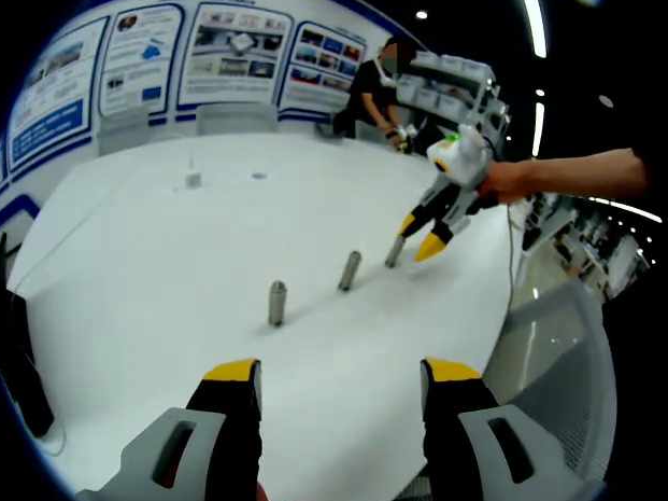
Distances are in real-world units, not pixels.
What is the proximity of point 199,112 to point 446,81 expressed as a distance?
2739 millimetres

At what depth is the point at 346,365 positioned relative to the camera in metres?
0.209

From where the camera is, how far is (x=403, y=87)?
86.20 inches

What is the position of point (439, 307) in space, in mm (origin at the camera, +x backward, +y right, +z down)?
(-308, 157, 85)

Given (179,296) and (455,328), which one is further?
(455,328)

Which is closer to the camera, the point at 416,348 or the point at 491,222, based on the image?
the point at 416,348

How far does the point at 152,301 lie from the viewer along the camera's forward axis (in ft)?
0.650

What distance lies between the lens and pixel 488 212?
35.01 inches

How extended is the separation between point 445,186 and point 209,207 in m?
0.406

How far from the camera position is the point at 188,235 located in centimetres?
30.0

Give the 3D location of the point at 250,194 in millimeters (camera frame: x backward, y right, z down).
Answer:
(-442, -174, -116)

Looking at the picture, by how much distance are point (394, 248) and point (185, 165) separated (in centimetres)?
58.3

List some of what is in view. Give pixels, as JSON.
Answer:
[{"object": "wall posters", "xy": [238, 46]}]

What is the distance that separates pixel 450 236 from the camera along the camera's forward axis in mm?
296

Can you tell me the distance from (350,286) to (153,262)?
0.274 metres

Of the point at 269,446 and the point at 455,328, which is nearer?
the point at 269,446

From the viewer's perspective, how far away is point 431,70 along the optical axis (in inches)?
72.22

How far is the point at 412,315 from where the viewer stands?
11.20 inches
